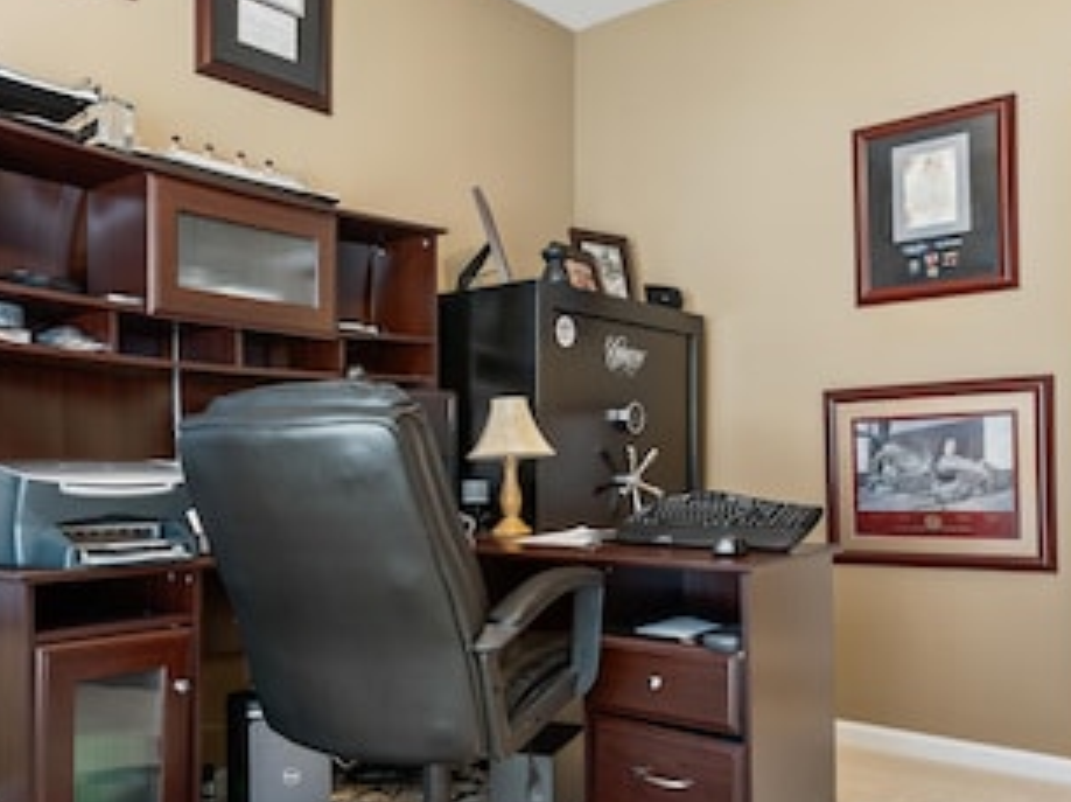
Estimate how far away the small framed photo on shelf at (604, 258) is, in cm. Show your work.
Edge pixels: (587, 228), (637, 299)
Physical size ≈ 34.9 cm
Size in pixels = √((637 - 587)² + (299 - 228)²) = 87 px
Focal length ≈ 1020 px
Distance = focal length · physical size / size in pixels = 1020 · 34.9 / 87 = 409.2 cm
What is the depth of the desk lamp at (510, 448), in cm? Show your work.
Edge pixels: (530, 406), (492, 536)
Physical size ≈ 37.8 cm
Size in pixels = √((530 - 492)² + (536 - 406)²) = 135 px
Distance = focal length · physical size / size in pixels = 1020 · 37.8 / 135 = 285.6 cm
